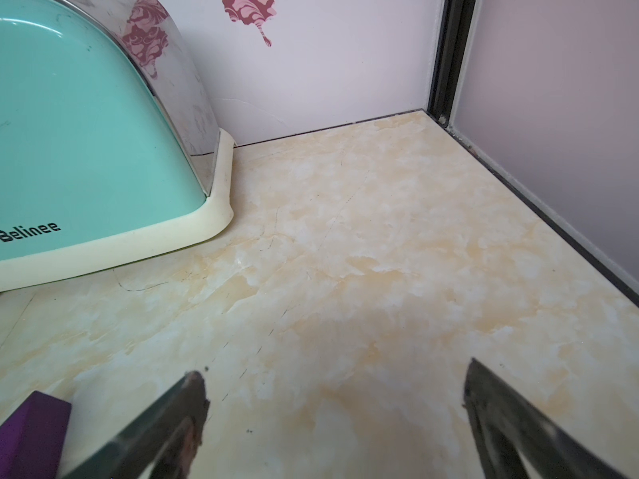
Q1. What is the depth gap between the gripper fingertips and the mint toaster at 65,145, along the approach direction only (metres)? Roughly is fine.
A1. 0.13 m

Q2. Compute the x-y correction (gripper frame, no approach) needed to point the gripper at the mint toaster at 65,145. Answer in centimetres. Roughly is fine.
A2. 19 cm to the left and 5 cm up

